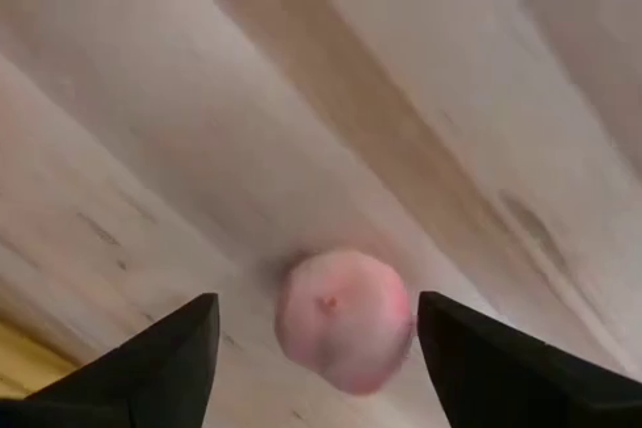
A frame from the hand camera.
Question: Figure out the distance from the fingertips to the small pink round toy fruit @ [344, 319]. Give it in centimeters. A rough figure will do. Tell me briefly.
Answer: Close to 2 centimeters.

